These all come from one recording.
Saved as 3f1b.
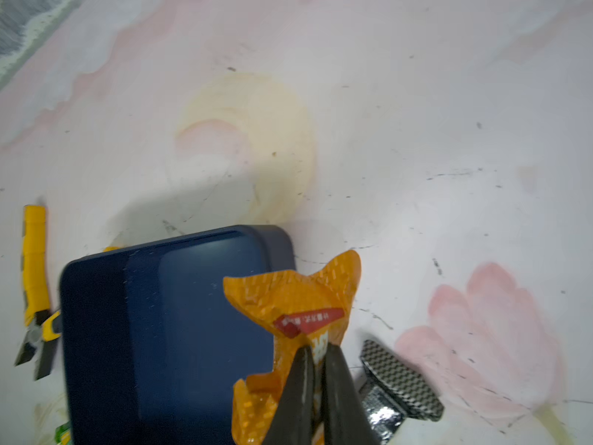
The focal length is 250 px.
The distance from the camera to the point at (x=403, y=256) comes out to 0.194m.
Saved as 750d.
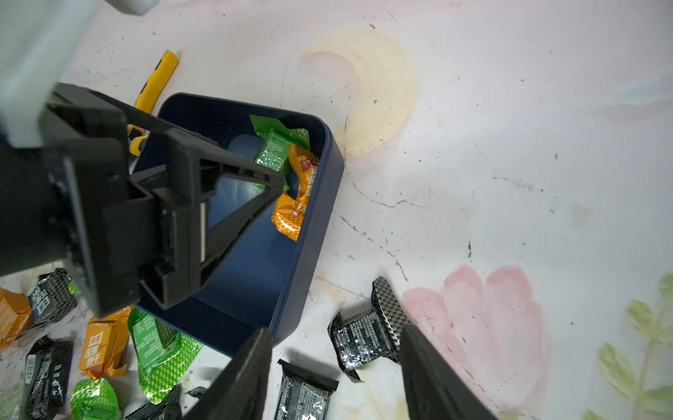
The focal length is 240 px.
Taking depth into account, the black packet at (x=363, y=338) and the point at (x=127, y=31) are 0.536m apart.
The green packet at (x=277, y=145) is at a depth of 0.241m.
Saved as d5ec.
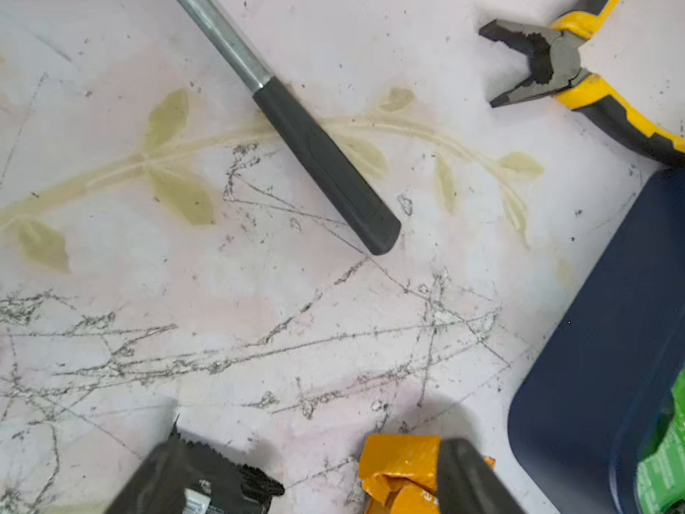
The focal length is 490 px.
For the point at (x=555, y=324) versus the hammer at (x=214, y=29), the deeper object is the point at (x=555, y=324).
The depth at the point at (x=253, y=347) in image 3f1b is 0.229m.
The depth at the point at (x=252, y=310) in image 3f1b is 0.099m.
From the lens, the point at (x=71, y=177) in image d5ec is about 0.165m away.
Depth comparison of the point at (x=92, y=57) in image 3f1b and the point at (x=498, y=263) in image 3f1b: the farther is the point at (x=92, y=57) in image 3f1b.
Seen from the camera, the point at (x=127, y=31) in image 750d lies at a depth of 0.374m.
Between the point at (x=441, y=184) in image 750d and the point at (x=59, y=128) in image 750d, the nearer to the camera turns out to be the point at (x=59, y=128) in image 750d.
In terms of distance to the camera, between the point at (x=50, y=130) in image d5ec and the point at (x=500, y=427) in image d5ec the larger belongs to the point at (x=500, y=427) in image d5ec.
